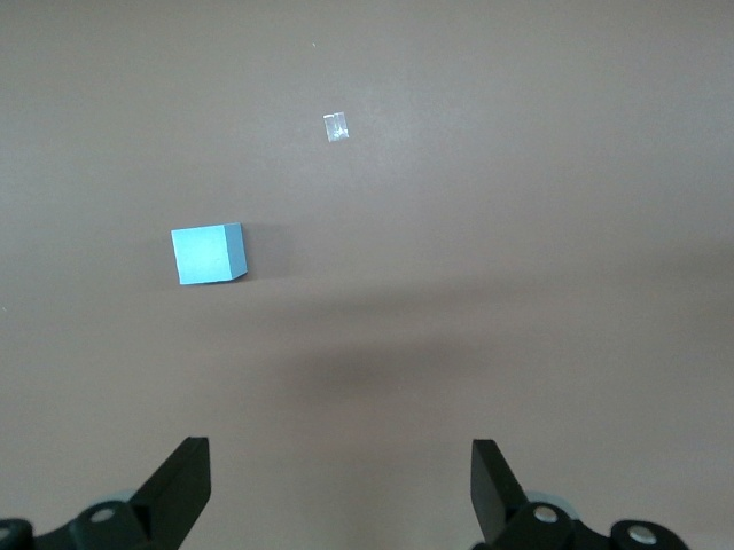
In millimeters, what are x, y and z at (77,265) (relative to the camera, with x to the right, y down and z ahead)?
(-361, -18, 543)

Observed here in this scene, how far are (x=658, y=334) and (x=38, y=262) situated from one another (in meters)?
0.775

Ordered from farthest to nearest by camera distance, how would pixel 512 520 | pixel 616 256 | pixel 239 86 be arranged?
pixel 616 256 → pixel 239 86 → pixel 512 520

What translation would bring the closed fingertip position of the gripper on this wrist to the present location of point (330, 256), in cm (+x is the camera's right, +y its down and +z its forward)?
(-3.8, -9.1, 37.3)

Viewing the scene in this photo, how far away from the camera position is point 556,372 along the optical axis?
0.562m

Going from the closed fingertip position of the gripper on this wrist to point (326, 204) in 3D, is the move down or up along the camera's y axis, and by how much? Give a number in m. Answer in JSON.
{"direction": "up", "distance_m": 0.151}

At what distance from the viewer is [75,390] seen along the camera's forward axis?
22.59 inches

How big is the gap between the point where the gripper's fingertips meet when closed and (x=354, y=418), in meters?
0.429

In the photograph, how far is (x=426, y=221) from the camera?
0.528 m

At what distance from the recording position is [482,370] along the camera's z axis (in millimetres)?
563

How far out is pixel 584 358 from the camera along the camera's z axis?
21.97 inches

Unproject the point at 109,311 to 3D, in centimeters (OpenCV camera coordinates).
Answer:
(-32.7, 3.9, 55.3)

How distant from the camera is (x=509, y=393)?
0.568 metres

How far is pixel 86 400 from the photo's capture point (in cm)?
57.6

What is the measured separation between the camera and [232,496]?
600 mm

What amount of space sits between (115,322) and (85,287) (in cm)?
5.6

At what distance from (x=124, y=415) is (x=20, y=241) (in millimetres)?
252

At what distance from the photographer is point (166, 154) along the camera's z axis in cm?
51.6

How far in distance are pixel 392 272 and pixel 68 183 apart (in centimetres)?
40.1

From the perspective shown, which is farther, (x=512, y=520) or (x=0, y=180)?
(x=0, y=180)

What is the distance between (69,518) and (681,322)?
852 mm

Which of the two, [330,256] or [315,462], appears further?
[315,462]

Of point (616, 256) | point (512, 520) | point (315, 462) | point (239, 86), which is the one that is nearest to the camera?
point (512, 520)

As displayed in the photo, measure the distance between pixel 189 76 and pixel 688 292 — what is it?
0.646 metres

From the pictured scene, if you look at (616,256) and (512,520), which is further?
(616,256)

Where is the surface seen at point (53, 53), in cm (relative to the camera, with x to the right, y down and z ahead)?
(-35.7, -25.5, 49.6)

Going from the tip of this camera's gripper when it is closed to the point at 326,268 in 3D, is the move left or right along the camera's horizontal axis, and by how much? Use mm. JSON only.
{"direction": "left", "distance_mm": 43}
